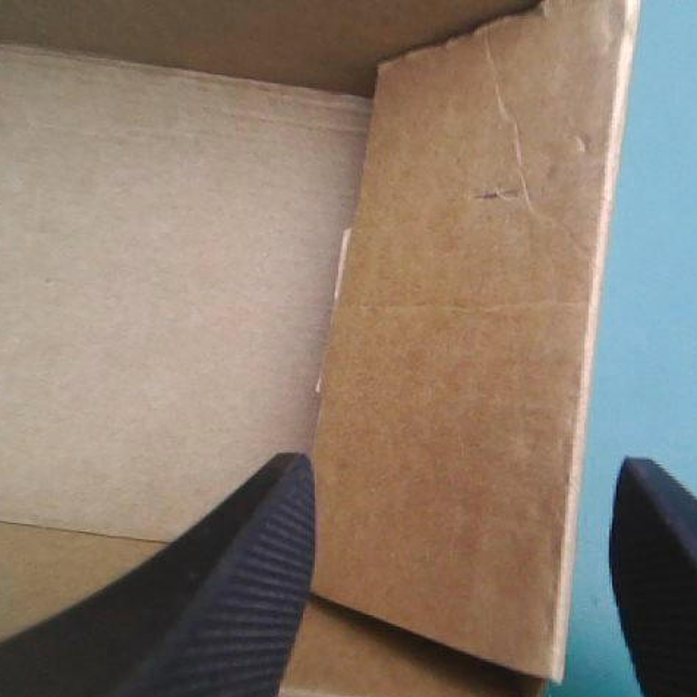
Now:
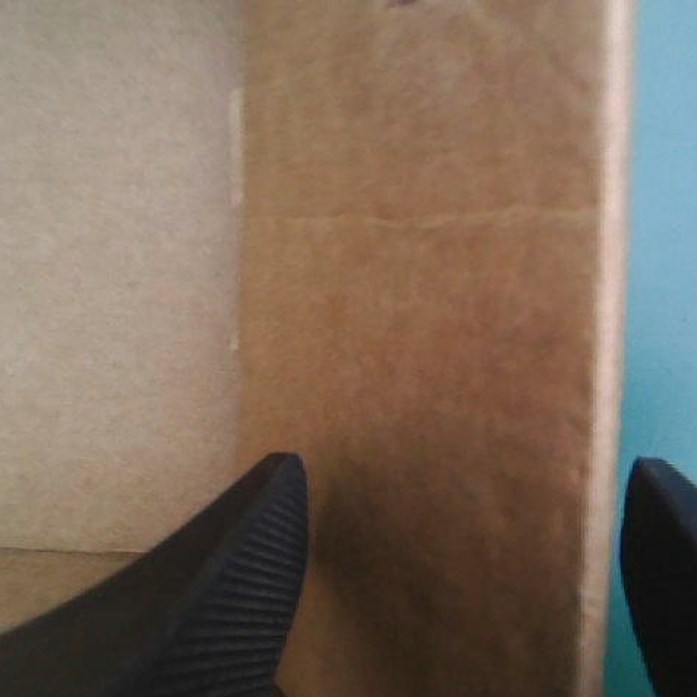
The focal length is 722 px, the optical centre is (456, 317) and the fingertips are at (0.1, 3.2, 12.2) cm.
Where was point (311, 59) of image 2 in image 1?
[414, 218]
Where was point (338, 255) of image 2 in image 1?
[421, 327]
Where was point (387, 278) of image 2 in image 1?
[457, 338]
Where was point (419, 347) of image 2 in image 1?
[479, 373]
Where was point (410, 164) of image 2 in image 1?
[481, 278]
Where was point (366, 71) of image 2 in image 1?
[456, 229]
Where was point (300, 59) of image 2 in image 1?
[406, 217]
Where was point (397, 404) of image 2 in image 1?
[461, 404]
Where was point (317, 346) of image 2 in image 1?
[397, 381]
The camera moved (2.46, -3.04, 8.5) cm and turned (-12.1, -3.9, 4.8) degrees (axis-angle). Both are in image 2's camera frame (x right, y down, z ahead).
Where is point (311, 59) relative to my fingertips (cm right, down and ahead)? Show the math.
Same point in image 1: (414, 218)
Lens distortion: small
Corrected for the turn = (414, 218) rotated by (12.1, 3.9, -4.8) degrees = (447, 58)
Disparity in x = 447 − 311 = 136 px
Pixels from centre = 447 − 456 = -9 px
Depth = (focal length × move right − pixels from centre × move ahead) ÷ disparity = (722 × 2.46 − (-9) × 8.5) ÷ 136 = (1776.12 − (-76.5)) ÷ 136 = 1852.62 ÷ 136 = 13.6 cm
Right of the camera = (x − centre x) × depth ÷ focal length = (311 − 456) × 13.6 ÷ 722 = -2.7 cm
Down from the camera = (y − centre y) × depth ÷ focal length = (59 − 317) × 13.6 ÷ 722 = -4.9 cm
Offset = (right, down, depth) − fingertips = (-2.7, -4.9, 13.6) − (0.1, 3.2, 12.2) = (-2.8, -8.1, 1.4) cm
Between the fingers? no
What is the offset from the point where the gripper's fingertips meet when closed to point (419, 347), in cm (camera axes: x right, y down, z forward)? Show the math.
Same point in image 1: (479, 373)
Lens distortion: small
Corrected for the turn = (479, 373) rotated by (12.1, 3.9, -4.8) degrees = (527, 216)
Disparity in y = 216 − 347 = -131 px
Pixels from centre = 216 − 317 = -101 px
Depth = (focal length × move down − pixels from centre × move ahead) ÷ disparity = (722 × (-3.04) − (-101) × 8.5) ÷ (-131) = (-2194.88 − (-858.5)) ÷ (-131) = -1336.38 ÷ (-131) = 10.2 cm
Right of the camera = (x − centre x) × depth ÷ focal length = (419 − 456) × 10.2 ÷ 722 = -0.5 cm
Down from the camera = (y − centre y) × depth ÷ focal length = (347 − 317) × 10.2 ÷ 722 = 0.4 cm
Offset = (right, down, depth) − fingertips = (-0.5, 0.4, 10.2) − (0.1, 3.2, 12.2) = (-0.6, -2.8, -2.0) cm
Between the fingers? no
